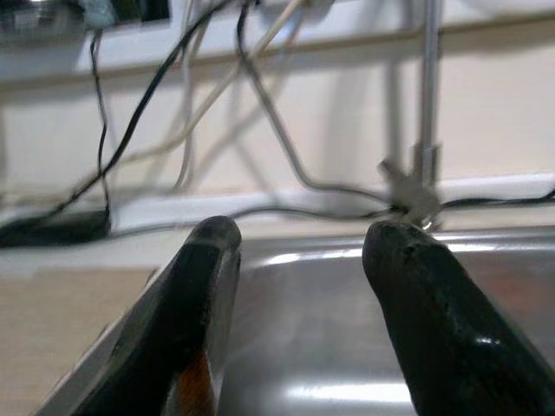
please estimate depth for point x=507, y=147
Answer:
About 40.6 cm from the camera.
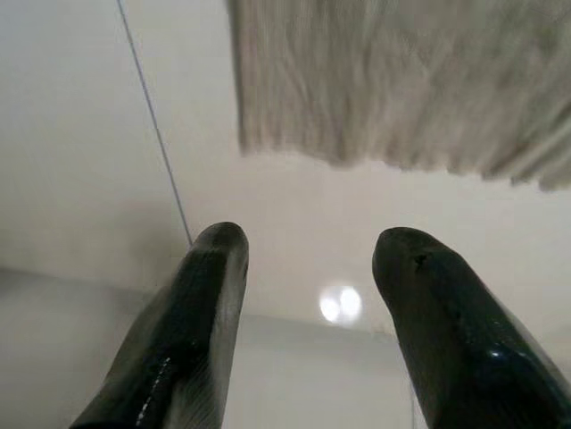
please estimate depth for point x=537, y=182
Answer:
About 31.6 cm from the camera.
